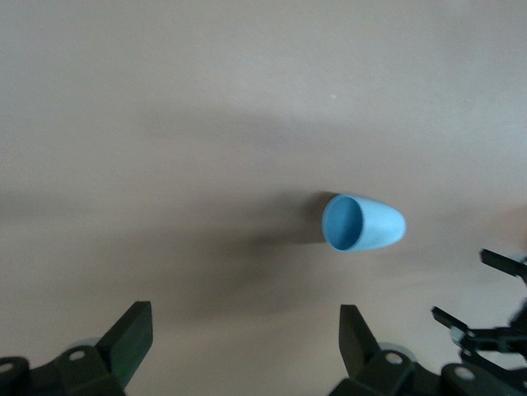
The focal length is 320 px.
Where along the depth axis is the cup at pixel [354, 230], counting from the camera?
459mm
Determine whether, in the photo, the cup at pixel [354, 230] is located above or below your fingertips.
above
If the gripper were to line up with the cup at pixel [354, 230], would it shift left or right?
right
